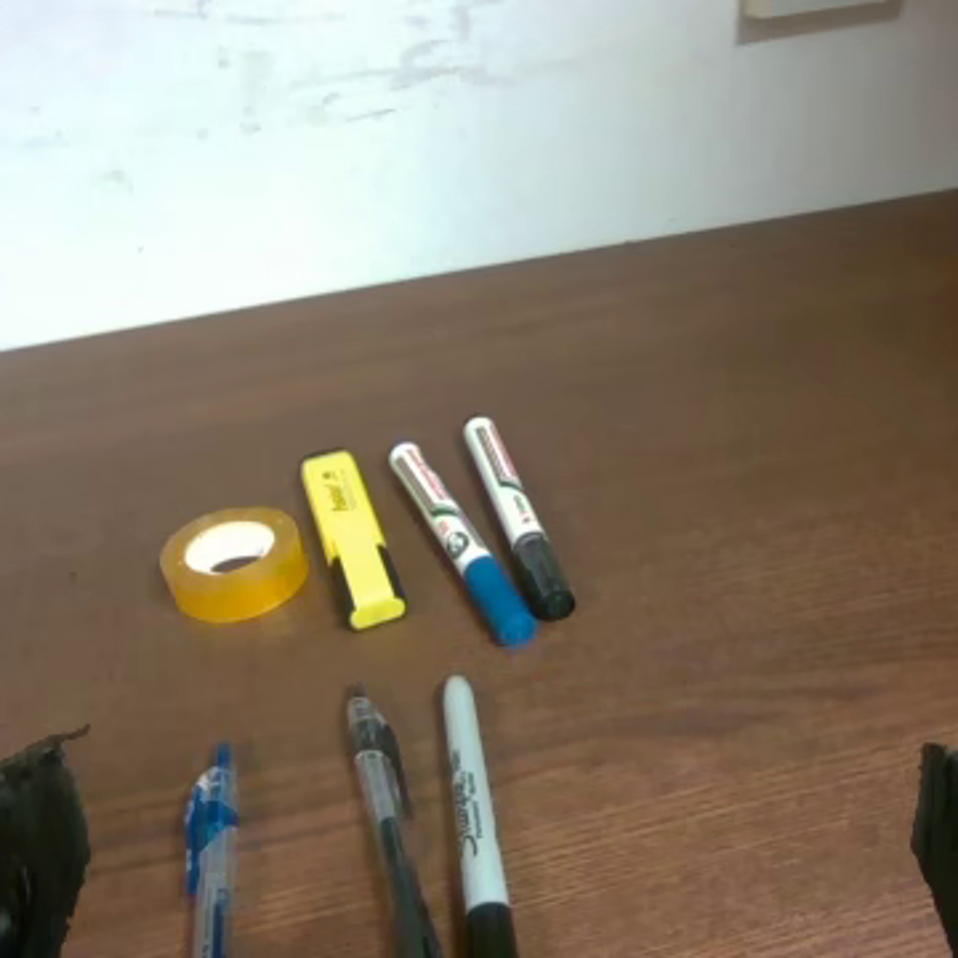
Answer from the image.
**my fingertips and the tape roll, less than 41 centimeters apart?**
Yes.

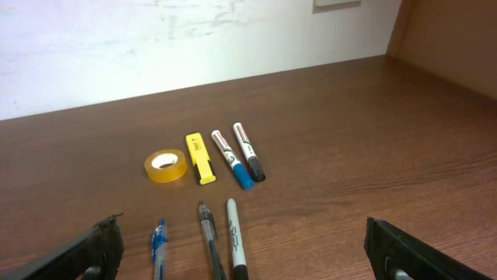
**my fingertips and the tape roll, less than 59 centimeters apart?**
Yes.

